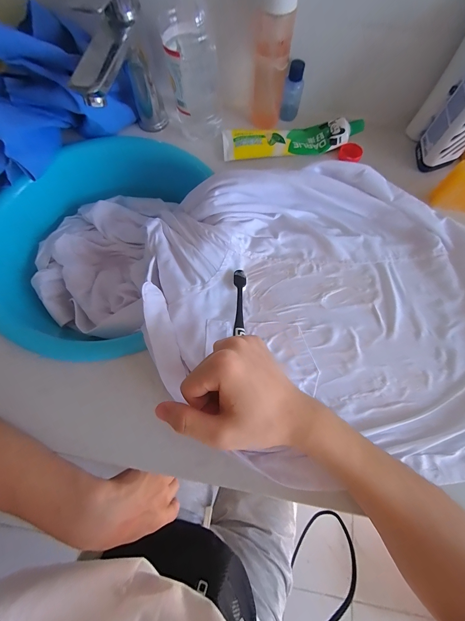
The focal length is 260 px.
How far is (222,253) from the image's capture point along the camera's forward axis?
32.3 cm

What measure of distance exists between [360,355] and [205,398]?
18.7cm

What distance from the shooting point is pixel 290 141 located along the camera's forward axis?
1.279 ft

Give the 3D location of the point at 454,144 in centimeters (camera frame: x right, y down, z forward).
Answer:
(29.7, -22.2, 34.5)

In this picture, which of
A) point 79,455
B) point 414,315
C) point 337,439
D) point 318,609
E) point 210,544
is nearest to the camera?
point 337,439

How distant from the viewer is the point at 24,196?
38.3 centimetres

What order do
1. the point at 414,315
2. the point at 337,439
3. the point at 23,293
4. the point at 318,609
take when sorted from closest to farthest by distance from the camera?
1. the point at 337,439
2. the point at 414,315
3. the point at 23,293
4. the point at 318,609

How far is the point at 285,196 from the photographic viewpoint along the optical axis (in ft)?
1.130

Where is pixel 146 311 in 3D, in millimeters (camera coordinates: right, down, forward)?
(-92, 1, 276)

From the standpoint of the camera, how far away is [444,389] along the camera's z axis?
281 millimetres

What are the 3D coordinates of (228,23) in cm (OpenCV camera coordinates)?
(-0.5, -38.9, 34.9)

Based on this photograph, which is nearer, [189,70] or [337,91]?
[189,70]

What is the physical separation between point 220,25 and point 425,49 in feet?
0.917

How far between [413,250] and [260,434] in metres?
0.307

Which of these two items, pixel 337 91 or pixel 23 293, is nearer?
pixel 23 293

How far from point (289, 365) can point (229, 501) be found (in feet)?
1.312

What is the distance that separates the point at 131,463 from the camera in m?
0.263

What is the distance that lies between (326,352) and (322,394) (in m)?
0.046

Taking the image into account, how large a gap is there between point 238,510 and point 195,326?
0.420m

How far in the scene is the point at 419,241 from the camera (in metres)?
0.332

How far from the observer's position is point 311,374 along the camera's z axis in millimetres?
288

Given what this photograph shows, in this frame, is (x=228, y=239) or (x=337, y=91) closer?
(x=228, y=239)

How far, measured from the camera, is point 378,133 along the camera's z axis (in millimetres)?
425
